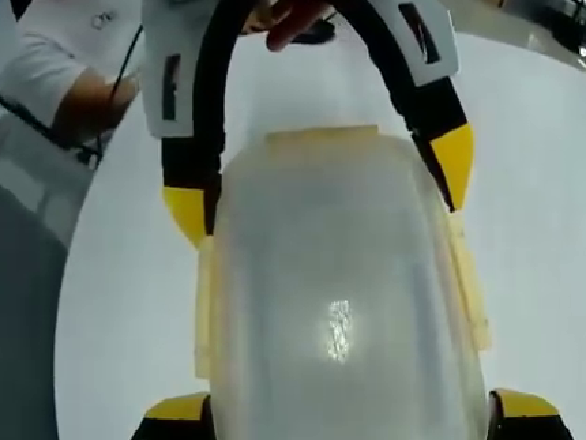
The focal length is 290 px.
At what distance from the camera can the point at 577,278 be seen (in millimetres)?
148

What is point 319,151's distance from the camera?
0.18 meters

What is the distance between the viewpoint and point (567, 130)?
9.29 inches

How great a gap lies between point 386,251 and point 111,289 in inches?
8.78

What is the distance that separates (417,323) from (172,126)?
0.15 meters

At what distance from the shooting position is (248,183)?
0.19 m

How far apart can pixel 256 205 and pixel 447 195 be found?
109mm

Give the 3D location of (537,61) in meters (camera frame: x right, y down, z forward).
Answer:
(0.426, -0.328, 0.336)

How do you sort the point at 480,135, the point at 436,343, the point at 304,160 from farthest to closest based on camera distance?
the point at 480,135 > the point at 304,160 > the point at 436,343

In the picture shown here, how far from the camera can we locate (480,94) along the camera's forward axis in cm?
27.3

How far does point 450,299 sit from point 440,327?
1.7 centimetres

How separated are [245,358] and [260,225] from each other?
7.6 centimetres

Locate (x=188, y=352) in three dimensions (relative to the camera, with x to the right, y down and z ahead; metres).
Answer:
(-0.075, 0.086, 0.175)

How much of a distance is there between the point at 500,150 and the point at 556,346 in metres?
0.19

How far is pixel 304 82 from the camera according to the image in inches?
12.07

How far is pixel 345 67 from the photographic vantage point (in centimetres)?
31.7

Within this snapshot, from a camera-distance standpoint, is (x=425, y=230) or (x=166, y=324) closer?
(x=425, y=230)

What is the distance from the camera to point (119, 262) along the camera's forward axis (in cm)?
22.3

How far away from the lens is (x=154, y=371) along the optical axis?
17.1 centimetres

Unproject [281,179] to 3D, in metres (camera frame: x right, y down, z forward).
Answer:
(-0.008, -0.026, 0.183)

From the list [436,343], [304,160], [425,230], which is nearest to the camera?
[436,343]

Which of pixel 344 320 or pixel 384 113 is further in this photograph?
pixel 384 113

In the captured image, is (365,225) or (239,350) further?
(365,225)
